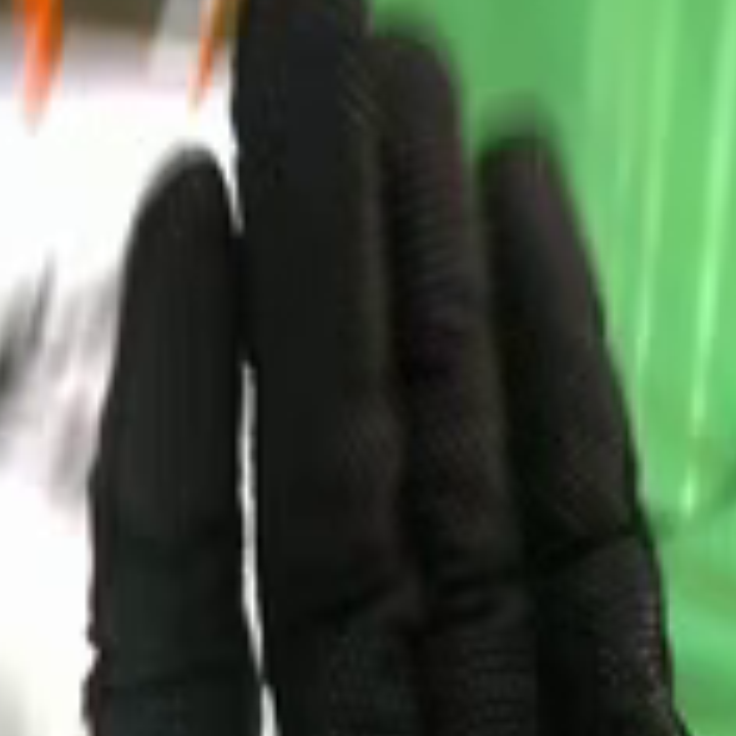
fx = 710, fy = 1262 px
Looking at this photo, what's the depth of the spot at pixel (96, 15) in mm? about 257 millimeters
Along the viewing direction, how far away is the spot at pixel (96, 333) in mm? about 264 millimeters
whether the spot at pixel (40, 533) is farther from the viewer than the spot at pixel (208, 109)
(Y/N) N
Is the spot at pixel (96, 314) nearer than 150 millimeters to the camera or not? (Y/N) N
